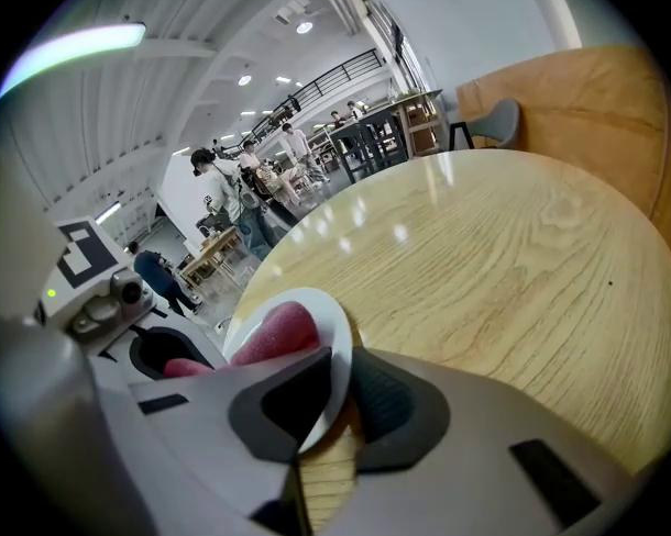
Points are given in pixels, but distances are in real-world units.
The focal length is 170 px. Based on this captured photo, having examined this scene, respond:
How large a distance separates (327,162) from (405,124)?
342.9 centimetres

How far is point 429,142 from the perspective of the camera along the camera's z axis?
2.192 meters

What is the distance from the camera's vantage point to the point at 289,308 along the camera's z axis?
0.145 m

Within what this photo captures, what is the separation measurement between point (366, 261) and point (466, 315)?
0.353 ft

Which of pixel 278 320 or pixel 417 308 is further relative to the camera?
pixel 278 320

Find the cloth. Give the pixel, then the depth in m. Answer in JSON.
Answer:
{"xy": [274, 333], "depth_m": 0.127}

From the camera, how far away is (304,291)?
171mm

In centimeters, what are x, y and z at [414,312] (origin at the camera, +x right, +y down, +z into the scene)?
(5.7, 3.3, 11.1)

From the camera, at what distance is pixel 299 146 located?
3.221 metres

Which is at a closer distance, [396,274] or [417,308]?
[417,308]

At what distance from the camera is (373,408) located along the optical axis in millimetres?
75

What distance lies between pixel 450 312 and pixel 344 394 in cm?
9.4

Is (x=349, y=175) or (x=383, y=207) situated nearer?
(x=383, y=207)

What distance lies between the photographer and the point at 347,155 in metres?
2.084

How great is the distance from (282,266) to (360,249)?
142 millimetres

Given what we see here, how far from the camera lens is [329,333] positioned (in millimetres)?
133

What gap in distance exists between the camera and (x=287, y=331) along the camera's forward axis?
0.423 feet

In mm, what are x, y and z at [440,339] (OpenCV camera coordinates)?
(66, 46, 89)
